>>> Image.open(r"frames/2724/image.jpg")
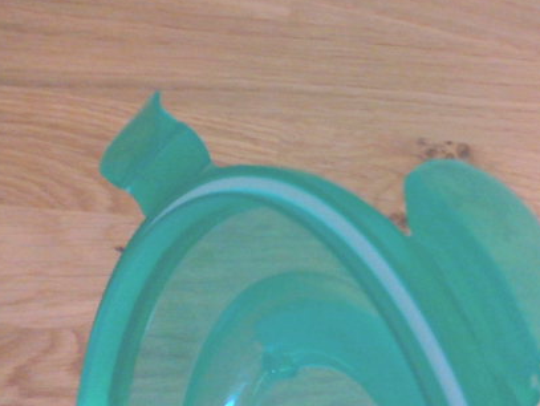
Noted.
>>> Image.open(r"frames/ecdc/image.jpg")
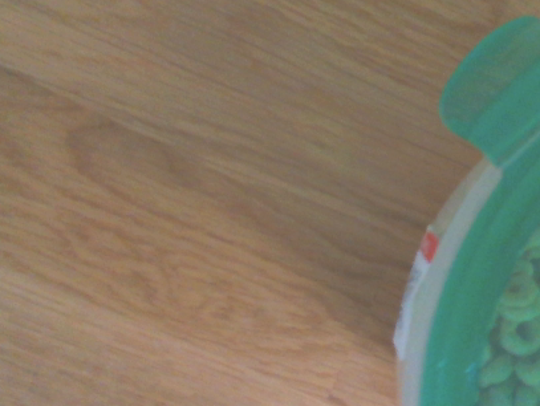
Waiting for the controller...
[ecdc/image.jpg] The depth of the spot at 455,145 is 10.6 in.
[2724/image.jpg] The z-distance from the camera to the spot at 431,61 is 15.6 in.
